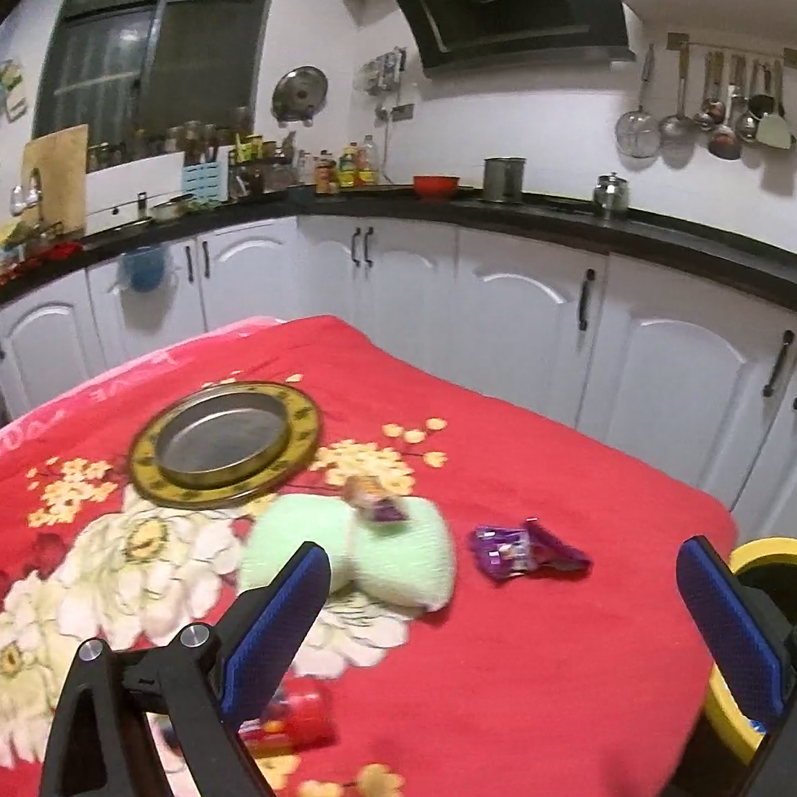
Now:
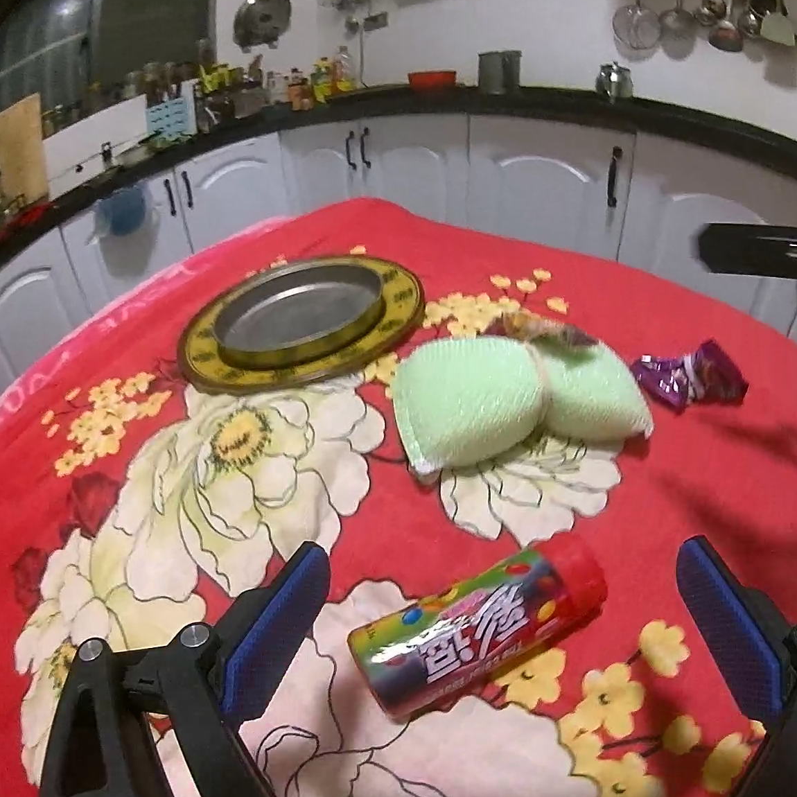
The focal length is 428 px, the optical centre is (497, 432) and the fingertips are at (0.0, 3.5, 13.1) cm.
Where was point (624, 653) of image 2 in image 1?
[343, 778]
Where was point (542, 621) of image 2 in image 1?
[270, 732]
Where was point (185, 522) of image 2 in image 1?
[98, 591]
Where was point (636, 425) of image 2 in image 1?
[420, 599]
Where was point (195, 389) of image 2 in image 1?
[132, 489]
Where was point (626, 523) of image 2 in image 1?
[386, 681]
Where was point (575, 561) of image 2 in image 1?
[308, 700]
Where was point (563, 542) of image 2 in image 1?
[304, 684]
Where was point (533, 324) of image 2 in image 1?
[359, 495]
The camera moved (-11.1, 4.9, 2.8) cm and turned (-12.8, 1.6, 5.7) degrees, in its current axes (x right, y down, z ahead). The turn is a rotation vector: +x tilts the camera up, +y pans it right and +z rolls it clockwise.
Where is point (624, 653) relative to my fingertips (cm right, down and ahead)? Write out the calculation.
Match in image 1: (343, 778)
Lens distortion: too large to triangulate
Estimated depth: about 14.4 cm
Right of the camera: about 4.9 cm
Down from the camera: about 8.5 cm
Offset = (right, down, depth) - fingertips = (4.9, 8.5, 14.4) - (0.0, 3.5, 13.1) = (4.9, 5.0, 1.3) cm
Would the fingertips close on that exact spot? no
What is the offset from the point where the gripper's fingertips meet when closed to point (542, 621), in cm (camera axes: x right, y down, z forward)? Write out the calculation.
Match in image 1: (270, 732)
Lens distortion: too large to triangulate
Estimated depth: about 13.5 cm
Right of the camera: about 1.5 cm
Down from the camera: about 6.4 cm
Offset = (right, down, depth) - fingertips = (1.5, 6.4, 13.5) - (0.0, 3.5, 13.1) = (1.5, 2.9, 0.4) cm
Would the fingertips close on that exact spot? no
